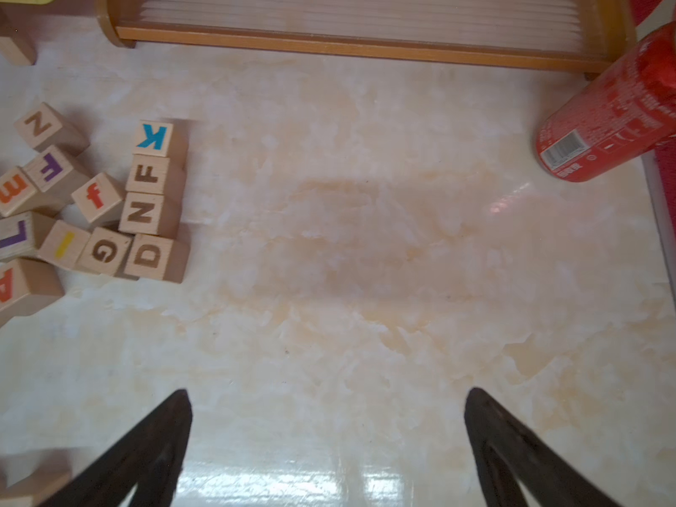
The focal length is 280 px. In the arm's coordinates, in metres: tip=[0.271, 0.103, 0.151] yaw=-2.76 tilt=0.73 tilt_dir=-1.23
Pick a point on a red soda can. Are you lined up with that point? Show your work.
Red soda can: at (581, 143)
Going straight down, the gripper lands at: (318, 363)
Gap right in the picture ≈ 0.212 m
Gap up in the picture ≈ 0.163 m
Picture right, in the arm's axes = (cos(yaw), sin(yaw)) = (cos(-2.76), sin(-2.76)) = (-0.928, -0.372)
Picture up, in the arm's axes = (-sin(yaw), cos(yaw)) = (0.372, -0.928)
Move = gap right * picture right + gap up * picture up = 0.212 * (-0.928, -0.372) + 0.163 * (0.372, -0.928) = (-0.136, -0.230) m
Target = tip + move = (0.271, 0.103) + (-0.136, -0.230) = (0.135, -0.127) m
Length of the move = sqrt((-0.136)^2 + (-0.230)^2) = 0.267 m
Lined up (within 0.02 m)? 0.267 >= 0.02, so no
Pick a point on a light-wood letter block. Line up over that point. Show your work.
Light-wood letter block: at (43, 127)
Going straight down, the gripper lands at: (318, 363)
Gap right in the picture ≈ -0.230 m
Gap up in the picture ≈ 0.172 m
Picture right, in the arm's axes = (cos(yaw), sin(yaw)) = (cos(-2.76), sin(-2.76)) = (-0.928, -0.372)
Picture up, in the arm's axes = (-sin(yaw), cos(yaw)) = (0.372, -0.928)
Move = gap right * picture right + gap up * picture up = -0.230 * (-0.928, -0.372) + 0.172 * (0.372, -0.928) = (0.277, -0.074) m
Target = tip + move = (0.271, 0.103) + (0.277, -0.074) = (0.548, 0.029) m
Length of the move = sqrt(0.277^2 + (-0.074)^2) = 0.287 m
Already lined up (within 0.02 m)? 0.287 >= 0.02, so no
